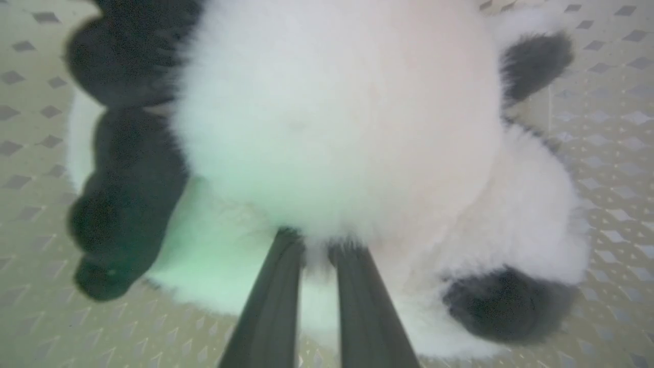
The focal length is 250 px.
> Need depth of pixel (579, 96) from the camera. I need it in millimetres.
It's roughly 125mm from the lens.
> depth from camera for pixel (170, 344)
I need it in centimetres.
14cm from the camera.
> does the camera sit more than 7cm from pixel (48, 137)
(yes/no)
yes
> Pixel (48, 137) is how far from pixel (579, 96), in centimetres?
Around 25cm, point to point.
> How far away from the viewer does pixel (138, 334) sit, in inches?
I'd estimate 5in.
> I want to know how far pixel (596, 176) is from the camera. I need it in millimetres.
Roughly 123mm from the viewpoint.
